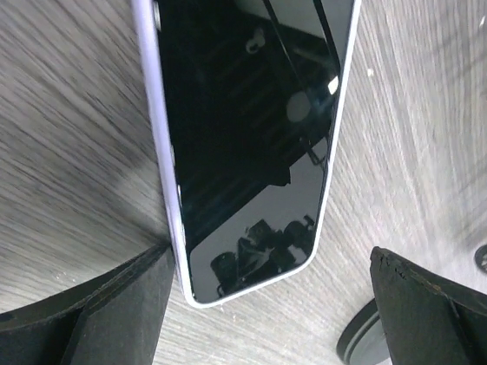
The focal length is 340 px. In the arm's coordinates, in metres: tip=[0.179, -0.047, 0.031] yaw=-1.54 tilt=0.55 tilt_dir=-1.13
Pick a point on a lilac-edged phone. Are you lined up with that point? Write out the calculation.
Lilac-edged phone: at (252, 129)
Spot straight below the gripper: (256, 232)
Gap right in the picture: about 0.000 m
Gap up in the picture: about 0.051 m
Picture right, in the arm's axes = (cos(yaw), sin(yaw)) = (cos(-1.54), sin(-1.54)) = (0.031, -1.000)
Picture up, in the arm's axes = (-sin(yaw), cos(yaw)) = (1.000, 0.031)
Move = gap right * picture right + gap up * picture up = 0.000 * (0.031, -1.000) + 0.051 * (1.000, 0.031) = (0.051, 0.002) m
Goal = tip + move = (0.179, -0.047) + (0.051, 0.002) = (0.230, -0.045) m
Length of the move = sqrt(0.051^2 + 0.002^2) = 0.051 m
Lined up (within 0.02 m)? 0.051 >= 0.02, so no
